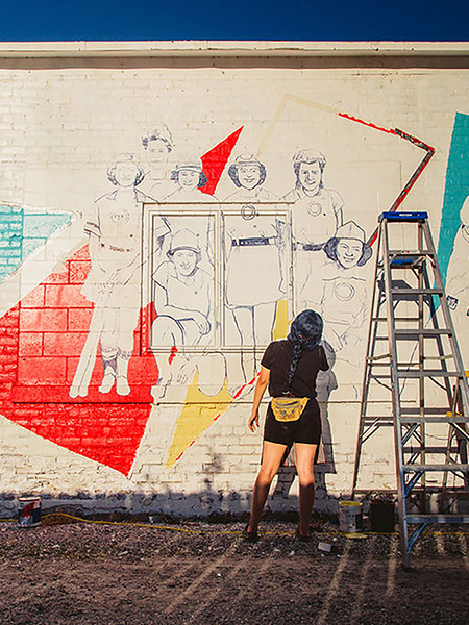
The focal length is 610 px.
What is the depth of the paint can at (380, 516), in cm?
526.6
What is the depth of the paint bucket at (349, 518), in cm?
524.6
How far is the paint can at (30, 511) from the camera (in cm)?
548.4
